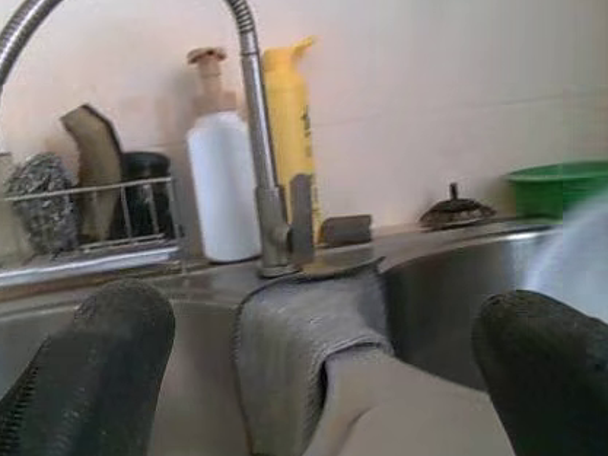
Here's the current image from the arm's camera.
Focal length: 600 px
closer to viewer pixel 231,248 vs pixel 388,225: pixel 231,248
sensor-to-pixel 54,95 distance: 0.553 m
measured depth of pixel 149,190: 0.522 m
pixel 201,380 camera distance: 0.462 m
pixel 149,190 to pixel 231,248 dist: 0.090 m
